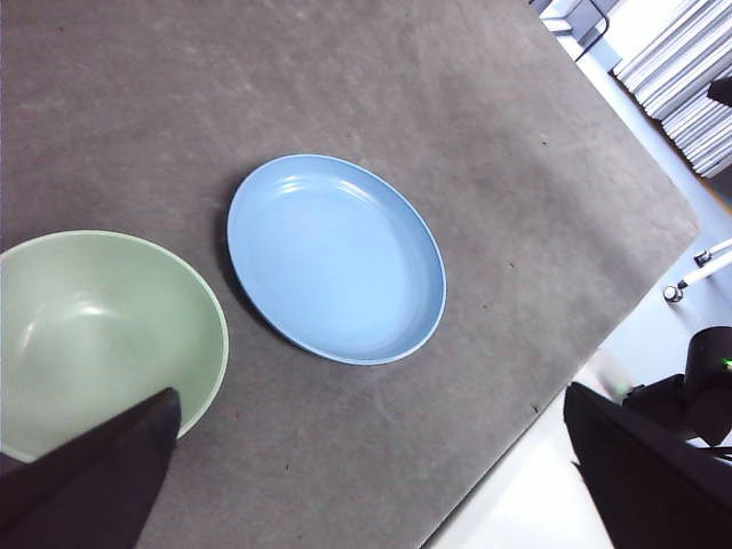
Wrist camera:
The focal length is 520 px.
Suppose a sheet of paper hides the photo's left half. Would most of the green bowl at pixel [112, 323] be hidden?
yes
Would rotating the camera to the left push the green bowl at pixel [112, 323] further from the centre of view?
no
